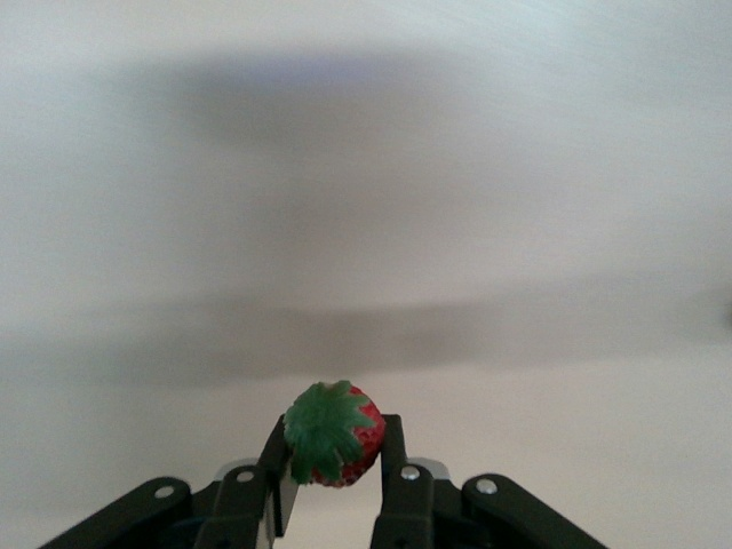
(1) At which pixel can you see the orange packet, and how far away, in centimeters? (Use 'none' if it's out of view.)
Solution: none
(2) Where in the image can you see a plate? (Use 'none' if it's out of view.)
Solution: none
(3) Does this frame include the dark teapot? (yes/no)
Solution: No
